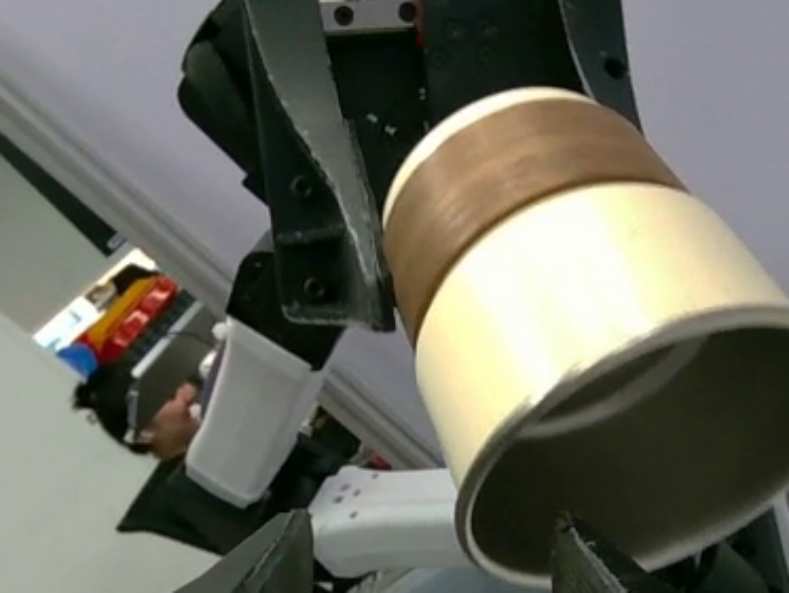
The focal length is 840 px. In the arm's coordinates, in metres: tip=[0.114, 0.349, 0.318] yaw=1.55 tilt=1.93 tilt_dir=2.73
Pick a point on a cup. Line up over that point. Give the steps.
Cup: pixel (586, 348)
Going straight down, the gripper lands at: (471, 553)
Error right in the image: about 0.042 m
Error up in the image: about -0.014 m (as if seen from straight overhead; perspective puts the point's pixel above the landing spot)
Image right, in the arm's axes = (cos(yaw), sin(yaw)) = (cos(1.55), sin(1.55)) = (0.021, 1.000)
Image up, in the arm's axes = (-sin(yaw), cos(yaw)) = (-1.000, 0.021)
Move = error right * image right + error up * image up = 0.042 * (0.021, 1.000) + (-0.014) * (-1.000, 0.021) = (0.015, 0.042) m
Goal = tip + move = (0.114, 0.349) + (0.015, 0.042) = (0.129, 0.391) m
Length of the move = sqrt(0.015^2 + 0.042^2) = 0.045 m
Lined up before the move (within 0.02 m)? 0.045 >= 0.02, so no
